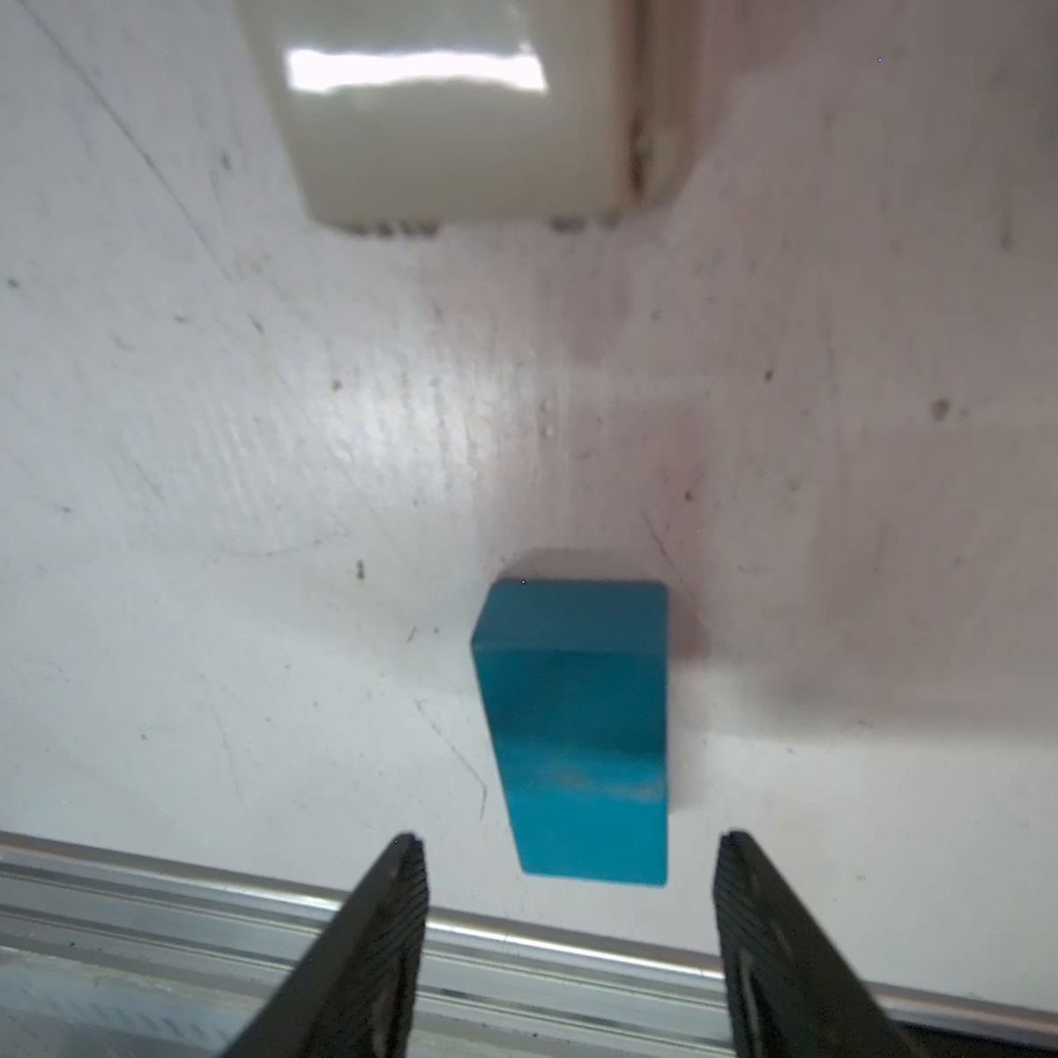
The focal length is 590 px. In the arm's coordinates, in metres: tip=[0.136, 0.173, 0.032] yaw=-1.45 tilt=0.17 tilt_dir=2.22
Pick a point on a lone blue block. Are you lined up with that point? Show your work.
Lone blue block: at (574, 724)
Going straight down, the gripper lands at: (592, 807)
Gap right in the picture ≈ -0.004 m
Gap up in the picture ≈ 0.020 m
Picture right, in the arm's axes = (cos(yaw), sin(yaw)) = (cos(-1.45), sin(-1.45)) = (0.121, -0.993)
Picture up, in the arm's axes = (-sin(yaw), cos(yaw)) = (0.993, 0.121)
Move = gap right * picture right + gap up * picture up = -0.004 * (0.121, -0.993) + 0.020 * (0.993, 0.121) = (0.019, 0.006) m
Goal = tip + move = (0.136, 0.173) + (0.019, 0.006) = (0.155, 0.179) m
Length of the move = sqrt(0.019^2 + 0.006^2) = 0.01992 m
Lined up (within 0.02 m)? 0.01992 < 0.02, so yes
